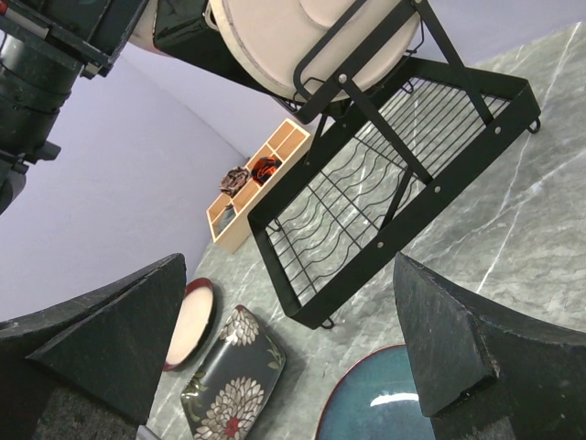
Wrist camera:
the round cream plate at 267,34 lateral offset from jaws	2.4 cm to the left
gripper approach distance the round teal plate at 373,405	1.1 cm
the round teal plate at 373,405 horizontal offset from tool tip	8.3 cm to the right
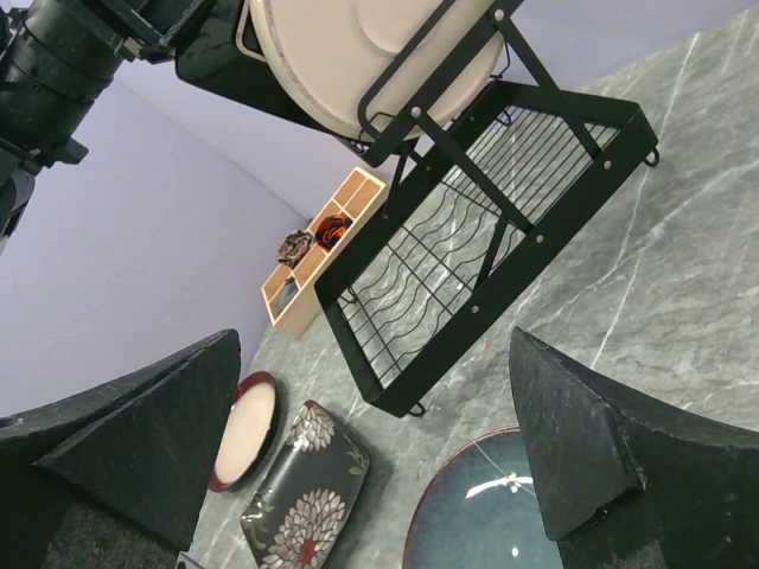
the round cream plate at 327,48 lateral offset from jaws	4.0 cm to the left
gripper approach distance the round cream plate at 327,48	26.0 cm
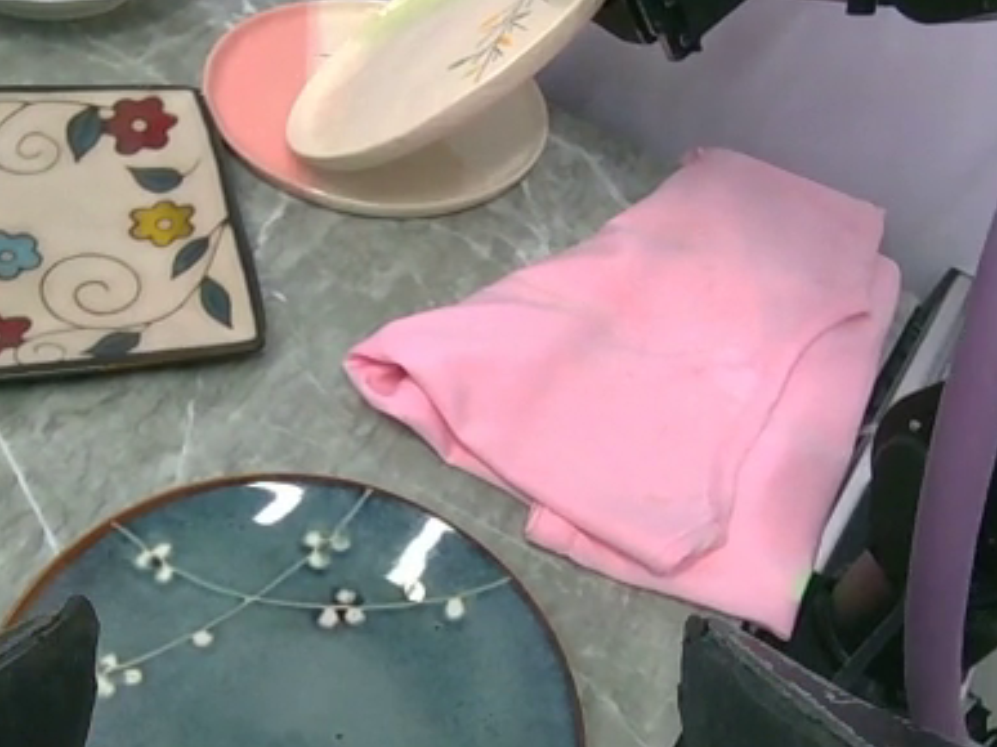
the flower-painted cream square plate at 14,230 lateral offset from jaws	20.7 cm to the left
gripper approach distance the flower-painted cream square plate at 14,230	34.8 cm
